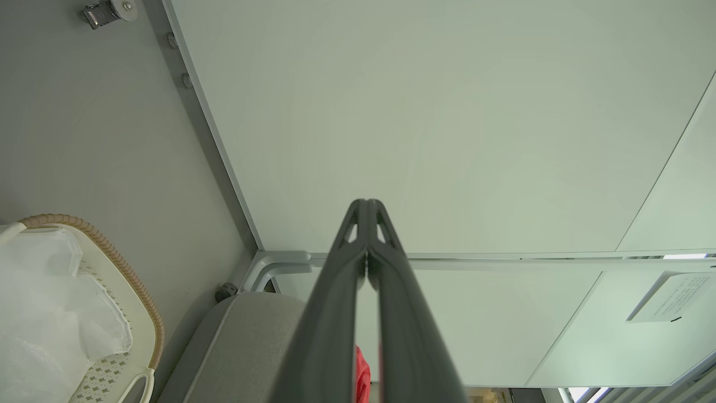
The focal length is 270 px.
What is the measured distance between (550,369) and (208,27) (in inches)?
66.79

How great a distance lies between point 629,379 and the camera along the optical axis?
1.15 meters

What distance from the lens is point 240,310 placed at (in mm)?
744

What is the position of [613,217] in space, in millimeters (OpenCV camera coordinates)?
(720, 16, 743)

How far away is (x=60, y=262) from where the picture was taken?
1.075 feet

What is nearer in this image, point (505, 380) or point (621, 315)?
point (621, 315)

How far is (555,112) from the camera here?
61.1cm

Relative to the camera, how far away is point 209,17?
57.0 centimetres

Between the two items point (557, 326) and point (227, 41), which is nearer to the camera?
point (227, 41)

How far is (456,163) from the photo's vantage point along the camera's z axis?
70.8 centimetres

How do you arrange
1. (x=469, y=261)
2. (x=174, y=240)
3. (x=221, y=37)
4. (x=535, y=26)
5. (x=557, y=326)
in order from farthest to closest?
(x=557, y=326) → (x=469, y=261) → (x=174, y=240) → (x=221, y=37) → (x=535, y=26)

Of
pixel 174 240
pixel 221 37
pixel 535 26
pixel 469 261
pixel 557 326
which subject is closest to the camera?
pixel 535 26

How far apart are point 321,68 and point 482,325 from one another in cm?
102.4

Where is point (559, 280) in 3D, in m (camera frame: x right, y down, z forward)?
(0.653, 0.225, 0.870)

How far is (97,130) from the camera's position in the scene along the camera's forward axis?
1.612 feet

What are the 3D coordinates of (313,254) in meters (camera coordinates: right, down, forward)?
(-0.157, 0.146, 0.927)

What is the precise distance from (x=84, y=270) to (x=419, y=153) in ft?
2.23

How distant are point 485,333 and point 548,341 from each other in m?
0.26

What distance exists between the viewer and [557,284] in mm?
882

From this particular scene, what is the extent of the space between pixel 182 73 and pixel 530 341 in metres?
1.46

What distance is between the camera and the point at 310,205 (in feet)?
2.69

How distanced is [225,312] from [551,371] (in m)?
1.35

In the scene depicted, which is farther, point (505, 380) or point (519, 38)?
point (505, 380)
